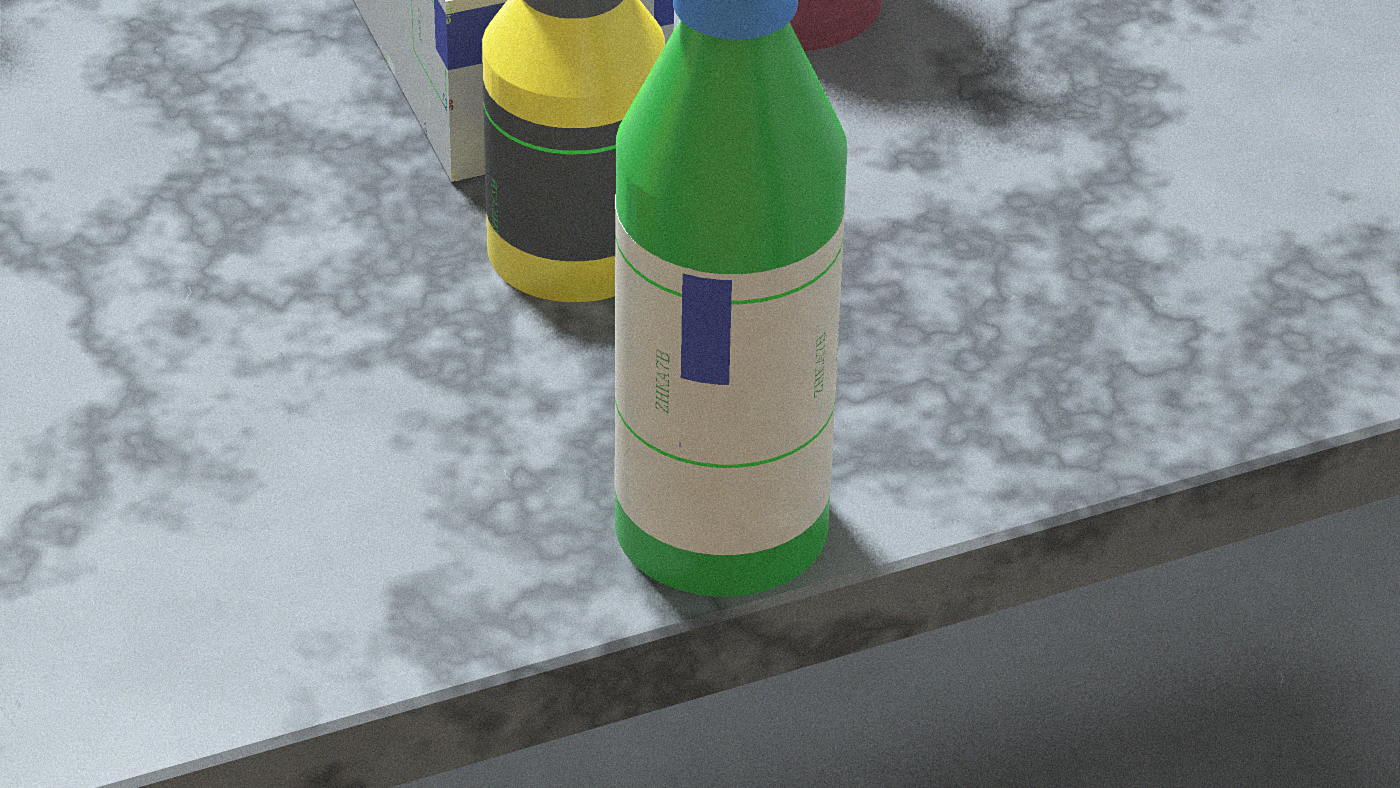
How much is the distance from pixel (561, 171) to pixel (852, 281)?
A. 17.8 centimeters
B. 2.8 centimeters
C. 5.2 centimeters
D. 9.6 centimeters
D
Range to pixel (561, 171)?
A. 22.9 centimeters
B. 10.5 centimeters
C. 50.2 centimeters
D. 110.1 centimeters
D
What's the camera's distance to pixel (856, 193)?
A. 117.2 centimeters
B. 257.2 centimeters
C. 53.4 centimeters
A
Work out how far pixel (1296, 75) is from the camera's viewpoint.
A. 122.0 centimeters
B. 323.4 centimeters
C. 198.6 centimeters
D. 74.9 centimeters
A
